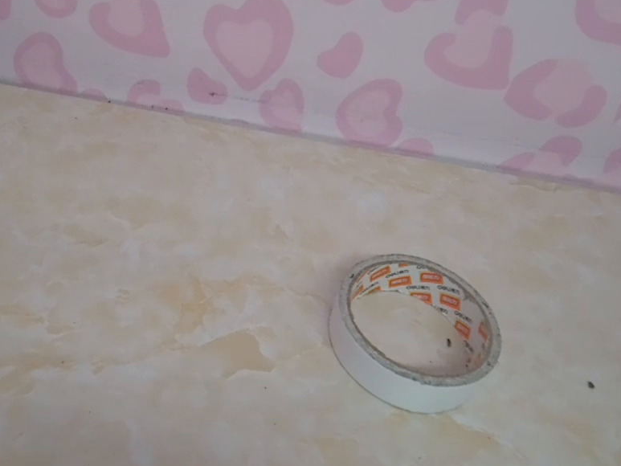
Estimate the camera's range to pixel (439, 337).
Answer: Roughly 0.344m.
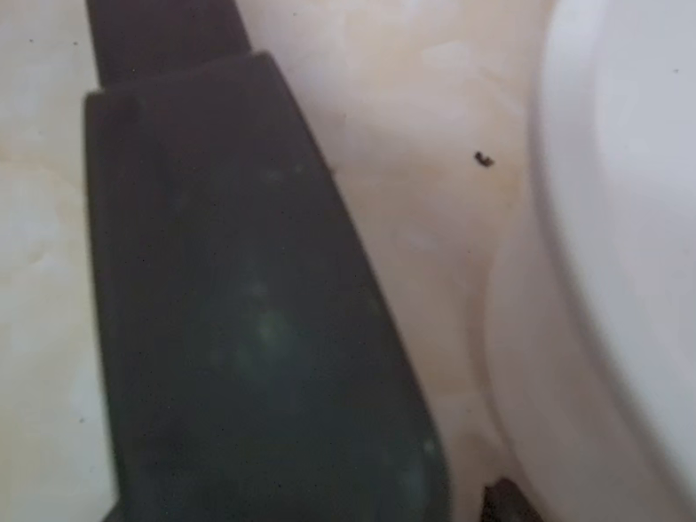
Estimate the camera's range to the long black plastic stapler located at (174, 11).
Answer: Roughly 0.088m.
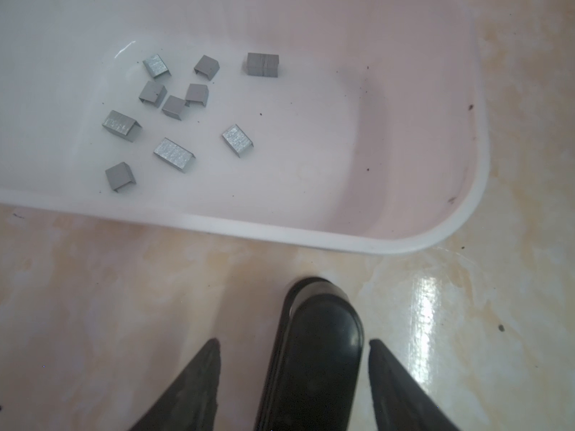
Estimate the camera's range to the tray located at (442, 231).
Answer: Roughly 0.090m.
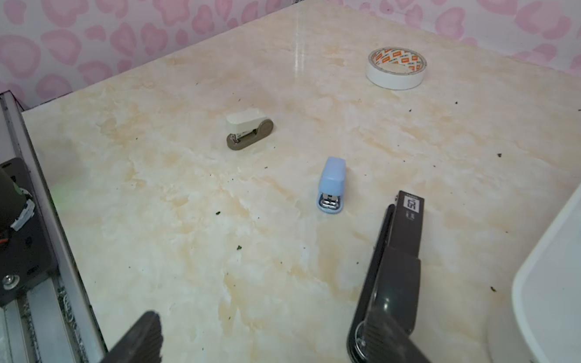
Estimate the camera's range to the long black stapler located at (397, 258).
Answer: Roughly 0.235m.
